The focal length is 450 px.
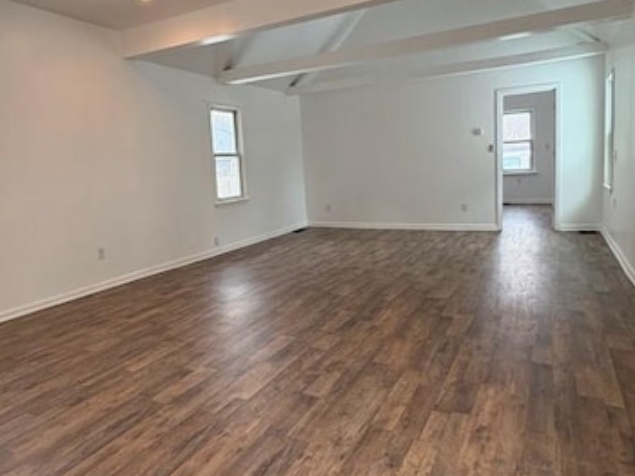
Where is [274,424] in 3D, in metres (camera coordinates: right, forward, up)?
(-0.21, 2.15, -0.85)

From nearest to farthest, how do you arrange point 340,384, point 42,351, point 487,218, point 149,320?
point 340,384 < point 42,351 < point 149,320 < point 487,218

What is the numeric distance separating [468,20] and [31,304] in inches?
242

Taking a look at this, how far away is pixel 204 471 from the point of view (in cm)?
184

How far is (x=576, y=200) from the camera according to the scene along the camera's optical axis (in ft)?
22.3

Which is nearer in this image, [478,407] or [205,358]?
[478,407]

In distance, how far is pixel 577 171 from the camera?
672 centimetres

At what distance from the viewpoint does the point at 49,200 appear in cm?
404

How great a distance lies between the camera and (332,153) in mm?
7954

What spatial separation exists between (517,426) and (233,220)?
5.02 m

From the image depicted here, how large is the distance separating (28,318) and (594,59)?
7473 millimetres

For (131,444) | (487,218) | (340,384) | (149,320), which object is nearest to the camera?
(131,444)

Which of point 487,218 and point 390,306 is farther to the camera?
point 487,218

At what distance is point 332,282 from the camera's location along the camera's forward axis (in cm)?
457

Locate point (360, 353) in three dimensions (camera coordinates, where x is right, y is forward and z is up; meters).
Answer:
(0.25, 2.90, -0.70)

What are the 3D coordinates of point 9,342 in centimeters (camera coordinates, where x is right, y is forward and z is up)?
(-228, 324, -76)

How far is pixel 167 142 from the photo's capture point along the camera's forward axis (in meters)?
5.35

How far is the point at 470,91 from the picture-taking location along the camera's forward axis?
688cm

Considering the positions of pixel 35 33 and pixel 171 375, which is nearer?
pixel 171 375

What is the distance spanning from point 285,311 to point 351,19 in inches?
176

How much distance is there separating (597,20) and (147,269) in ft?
17.3

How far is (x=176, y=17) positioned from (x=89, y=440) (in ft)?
12.5

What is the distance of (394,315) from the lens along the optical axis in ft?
11.7
